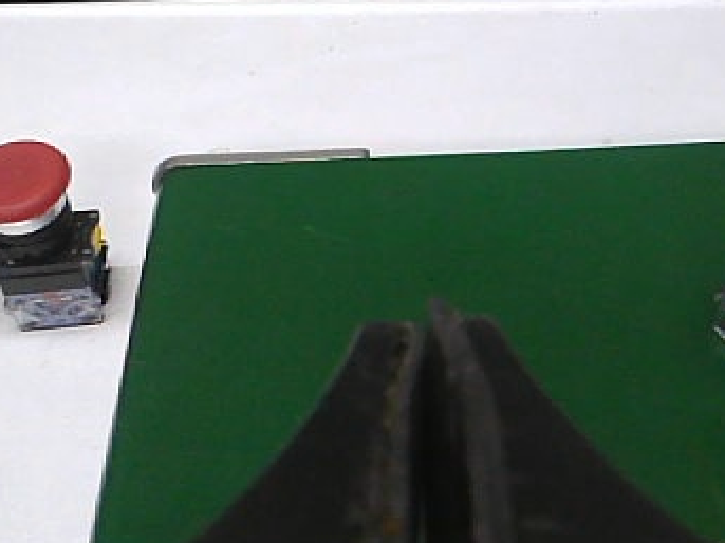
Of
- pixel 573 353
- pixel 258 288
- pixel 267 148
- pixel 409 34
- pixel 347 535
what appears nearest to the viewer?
pixel 347 535

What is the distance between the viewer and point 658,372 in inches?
12.58

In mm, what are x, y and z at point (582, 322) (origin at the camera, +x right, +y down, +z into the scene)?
(70, 16, 332)

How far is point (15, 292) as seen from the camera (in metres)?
0.411

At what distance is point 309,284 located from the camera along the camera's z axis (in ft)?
1.150

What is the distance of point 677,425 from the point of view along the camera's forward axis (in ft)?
1.012

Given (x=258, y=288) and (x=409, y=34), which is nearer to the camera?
(x=258, y=288)

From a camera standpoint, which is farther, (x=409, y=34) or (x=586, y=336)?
(x=409, y=34)

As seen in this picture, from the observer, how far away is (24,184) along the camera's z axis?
1.242 feet

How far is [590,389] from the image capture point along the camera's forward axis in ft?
1.043

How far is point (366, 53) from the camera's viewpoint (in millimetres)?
518

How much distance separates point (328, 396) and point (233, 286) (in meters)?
0.256

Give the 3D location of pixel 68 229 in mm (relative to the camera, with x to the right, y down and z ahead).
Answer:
(-112, -17, 403)

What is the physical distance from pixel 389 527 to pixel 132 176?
1.371 feet

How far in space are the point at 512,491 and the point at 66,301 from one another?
0.360 meters

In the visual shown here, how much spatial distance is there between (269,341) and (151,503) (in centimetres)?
6.1

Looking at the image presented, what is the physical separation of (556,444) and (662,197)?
0.949 feet

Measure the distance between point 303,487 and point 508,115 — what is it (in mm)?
420

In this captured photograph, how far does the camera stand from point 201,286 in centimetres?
35.3

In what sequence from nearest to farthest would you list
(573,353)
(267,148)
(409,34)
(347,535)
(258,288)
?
(347,535)
(573,353)
(258,288)
(267,148)
(409,34)

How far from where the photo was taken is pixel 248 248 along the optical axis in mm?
361

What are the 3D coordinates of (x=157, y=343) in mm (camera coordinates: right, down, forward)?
(-65, 22, 341)

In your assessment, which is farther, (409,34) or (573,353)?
(409,34)
